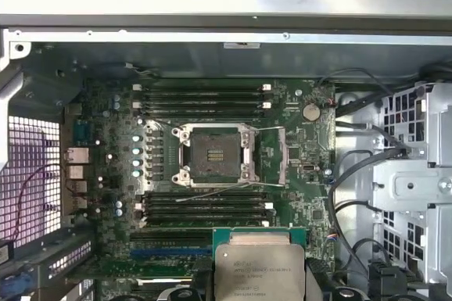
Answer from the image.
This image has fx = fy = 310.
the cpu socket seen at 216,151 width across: 9 cm.
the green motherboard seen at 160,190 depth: 37 cm.
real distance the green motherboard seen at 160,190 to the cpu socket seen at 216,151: 8 cm.
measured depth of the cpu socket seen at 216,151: 37 cm.
